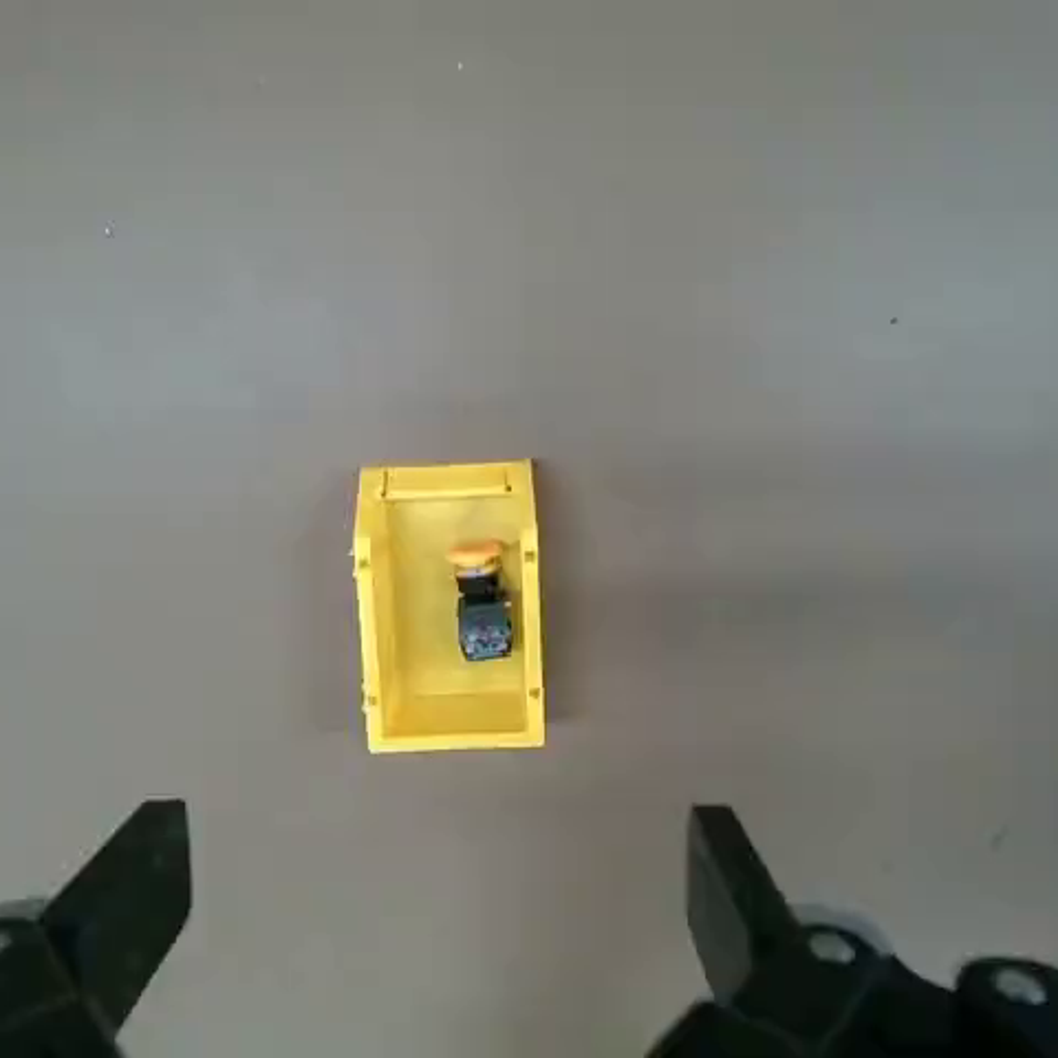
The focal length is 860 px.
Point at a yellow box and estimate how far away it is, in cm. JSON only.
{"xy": [428, 699], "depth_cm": 61.0}
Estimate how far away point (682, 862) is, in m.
0.644
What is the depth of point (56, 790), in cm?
63.3
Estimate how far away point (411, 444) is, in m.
0.590
